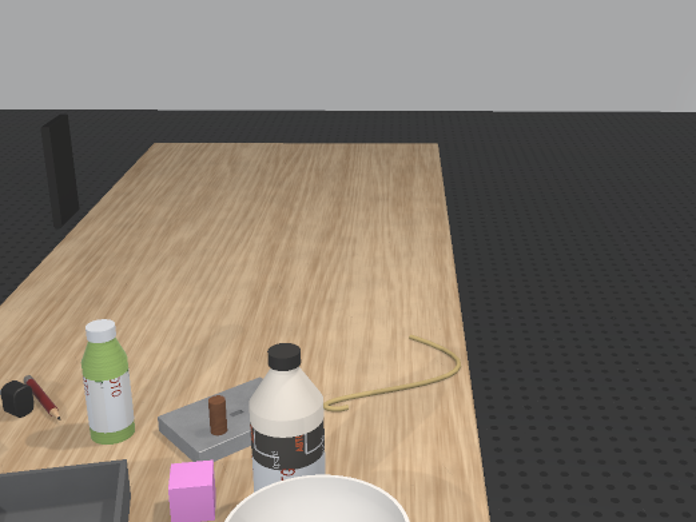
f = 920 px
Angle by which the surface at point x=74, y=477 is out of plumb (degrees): 0
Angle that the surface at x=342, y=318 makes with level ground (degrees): 0
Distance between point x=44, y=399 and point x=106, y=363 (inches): 6
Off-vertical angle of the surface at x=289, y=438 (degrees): 0
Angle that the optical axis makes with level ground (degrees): 23
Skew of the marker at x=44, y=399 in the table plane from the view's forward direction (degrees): 35
